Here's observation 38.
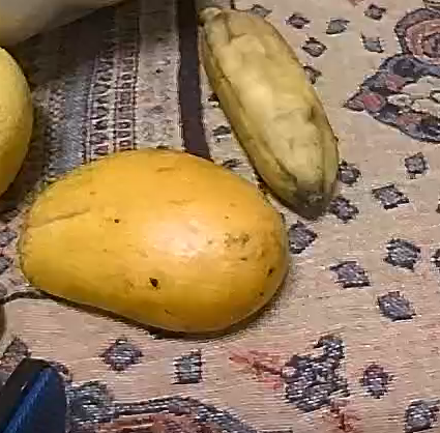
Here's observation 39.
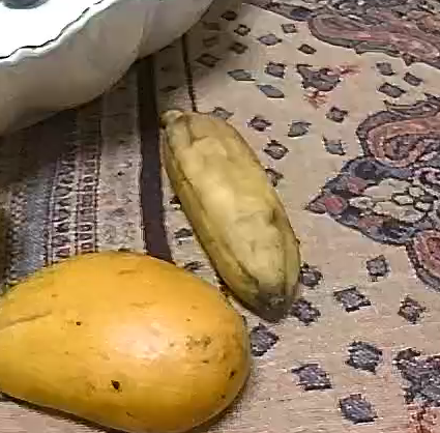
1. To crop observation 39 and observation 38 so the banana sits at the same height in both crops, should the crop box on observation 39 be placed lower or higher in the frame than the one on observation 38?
Lower
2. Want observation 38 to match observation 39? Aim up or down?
Up
